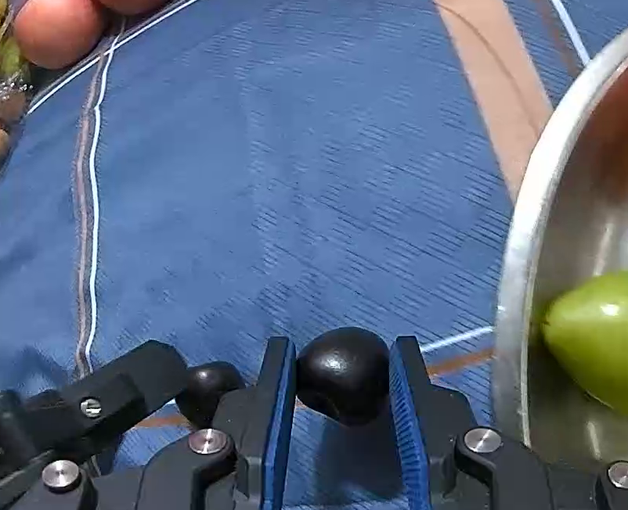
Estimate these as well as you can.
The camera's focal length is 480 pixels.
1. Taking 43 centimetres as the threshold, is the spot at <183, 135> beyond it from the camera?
no
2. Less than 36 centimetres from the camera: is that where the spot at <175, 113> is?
yes
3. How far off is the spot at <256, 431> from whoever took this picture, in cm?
9
